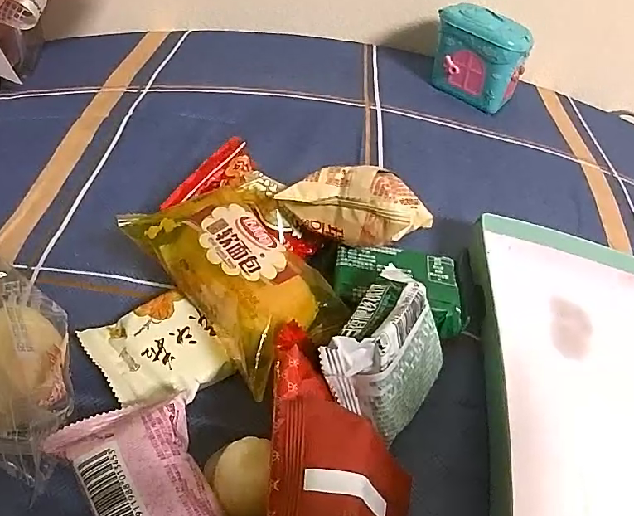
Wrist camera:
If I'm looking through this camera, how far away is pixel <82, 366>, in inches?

9.1 in

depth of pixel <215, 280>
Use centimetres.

21.3 cm

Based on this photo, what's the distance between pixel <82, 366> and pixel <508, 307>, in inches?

9.5 in

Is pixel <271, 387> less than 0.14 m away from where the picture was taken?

no

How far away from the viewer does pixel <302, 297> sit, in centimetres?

21.6 cm

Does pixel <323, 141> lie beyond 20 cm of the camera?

yes

